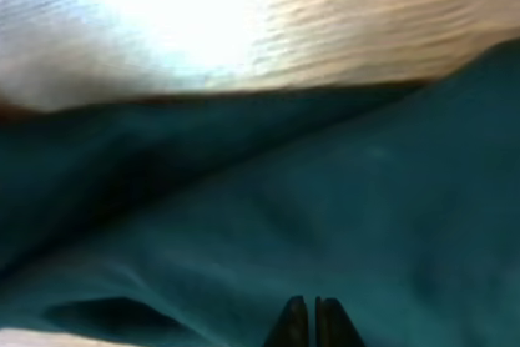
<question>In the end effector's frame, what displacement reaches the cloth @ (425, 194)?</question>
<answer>Right by 4 cm, up by 1 cm, forward by 5 cm</answer>
